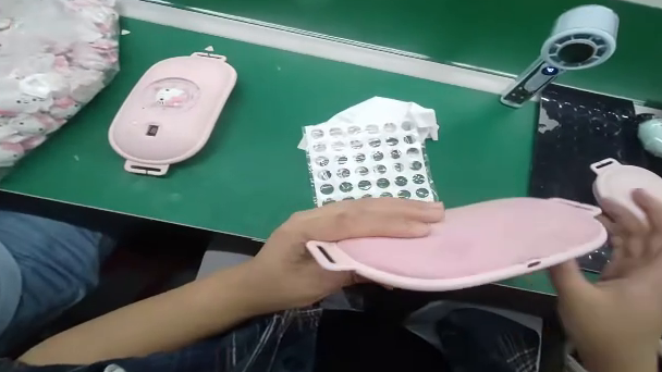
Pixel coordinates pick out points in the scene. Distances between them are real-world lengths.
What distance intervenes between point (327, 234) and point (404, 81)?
0.321 m

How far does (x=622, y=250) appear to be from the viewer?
0.255m

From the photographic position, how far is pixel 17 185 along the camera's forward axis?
362 mm

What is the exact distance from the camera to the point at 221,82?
0.371m

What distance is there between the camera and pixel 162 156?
34.9cm

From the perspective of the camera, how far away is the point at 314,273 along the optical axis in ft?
0.679

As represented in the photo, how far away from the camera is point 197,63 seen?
1.241ft

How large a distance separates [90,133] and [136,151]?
3.10 inches

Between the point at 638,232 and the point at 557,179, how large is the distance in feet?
0.443

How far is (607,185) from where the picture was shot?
13.09 inches

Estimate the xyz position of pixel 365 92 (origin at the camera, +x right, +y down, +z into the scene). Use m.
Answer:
(0.044, -0.153, 0.405)

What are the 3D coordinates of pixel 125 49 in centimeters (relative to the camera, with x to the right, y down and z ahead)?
(-24.3, -21.6, 41.1)

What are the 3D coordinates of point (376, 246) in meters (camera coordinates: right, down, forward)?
(0.025, 0.041, 0.182)

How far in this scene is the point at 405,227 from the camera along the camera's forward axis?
0.602 ft

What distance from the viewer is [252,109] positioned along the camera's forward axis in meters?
0.388
